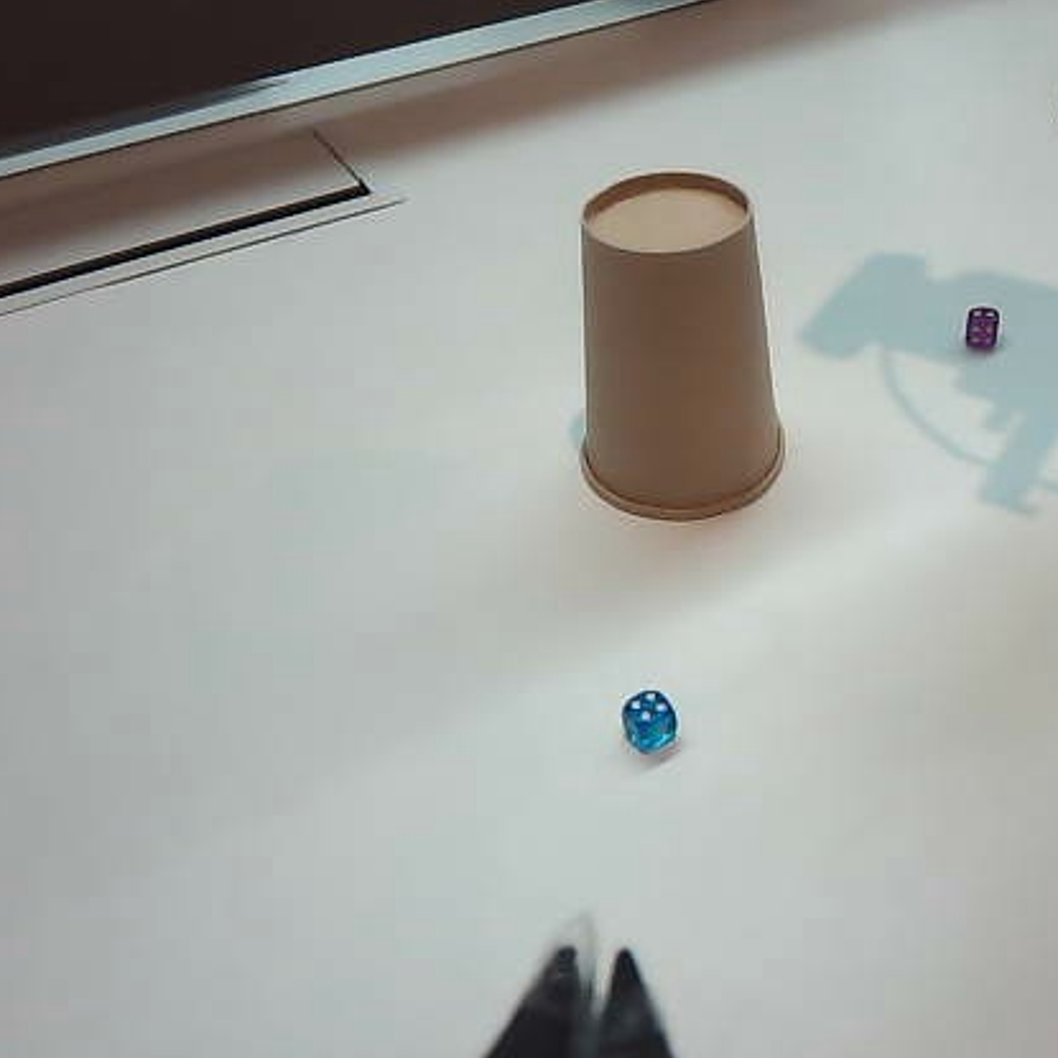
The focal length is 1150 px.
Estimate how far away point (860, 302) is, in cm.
48.4
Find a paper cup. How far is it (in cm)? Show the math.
Position in the image: (681, 345)
Edges: (683, 172), (683, 521)
Apparent size = 521 - 172 = 349 px
True size ~ 11.2 cm
Depth = focal length * true size / apparent size = 1150 * 11.2 / 349 = 36.9 cm
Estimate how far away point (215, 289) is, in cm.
51.4
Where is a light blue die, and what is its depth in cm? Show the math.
Position in the image: (648, 725)
Edges: (642, 691), (658, 755)
Apparent size = sqrt((658 - 642)**2 + (755 - 691)**2) = 66 px
True size ~ 1.8 cm
Depth = focal length * true size / apparent size = 1150 * 1.8 / 66 = 31.4 cm
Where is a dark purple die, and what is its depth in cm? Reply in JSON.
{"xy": [985, 325], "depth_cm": 45.0}
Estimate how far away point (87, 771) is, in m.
0.320
